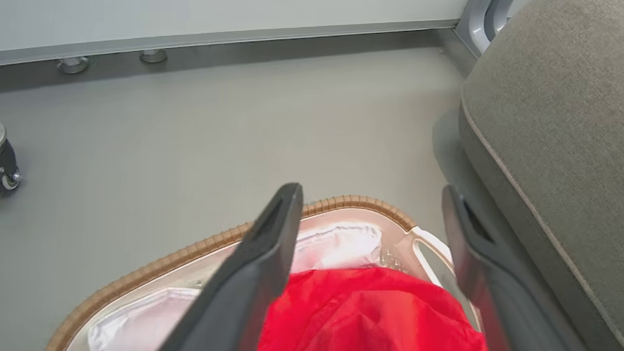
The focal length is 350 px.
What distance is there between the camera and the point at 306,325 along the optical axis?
31.8cm

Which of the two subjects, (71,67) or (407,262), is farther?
(71,67)

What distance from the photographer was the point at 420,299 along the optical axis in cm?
28.0

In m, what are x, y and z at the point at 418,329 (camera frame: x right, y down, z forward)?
(0.080, 0.117, 0.255)

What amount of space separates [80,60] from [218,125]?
0.702 feet

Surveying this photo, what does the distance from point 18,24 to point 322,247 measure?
0.420 meters

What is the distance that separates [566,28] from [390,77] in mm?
346

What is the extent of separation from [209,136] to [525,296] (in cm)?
49.0

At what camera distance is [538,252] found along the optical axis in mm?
396

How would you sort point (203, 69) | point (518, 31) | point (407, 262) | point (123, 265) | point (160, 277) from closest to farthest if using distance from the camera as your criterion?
point (160, 277) → point (407, 262) → point (518, 31) → point (123, 265) → point (203, 69)

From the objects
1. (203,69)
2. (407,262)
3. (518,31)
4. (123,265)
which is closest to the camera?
(407,262)

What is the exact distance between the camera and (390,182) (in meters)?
0.512

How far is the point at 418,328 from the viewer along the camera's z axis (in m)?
0.257

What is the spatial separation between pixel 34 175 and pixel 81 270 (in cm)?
13.9

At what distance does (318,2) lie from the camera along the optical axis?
0.525m

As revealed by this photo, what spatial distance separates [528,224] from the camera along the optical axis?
1.302 ft

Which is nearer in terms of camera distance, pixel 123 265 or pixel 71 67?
pixel 123 265

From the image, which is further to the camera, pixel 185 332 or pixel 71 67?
pixel 71 67

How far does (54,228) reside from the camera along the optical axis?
16.51 inches

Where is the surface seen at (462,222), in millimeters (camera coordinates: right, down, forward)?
(40, 12, 89)

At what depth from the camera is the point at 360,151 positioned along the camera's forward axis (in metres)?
0.536

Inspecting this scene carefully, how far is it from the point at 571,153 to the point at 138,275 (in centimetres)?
39.8

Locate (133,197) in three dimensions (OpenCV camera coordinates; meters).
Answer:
(-0.212, 0.027, 0.451)
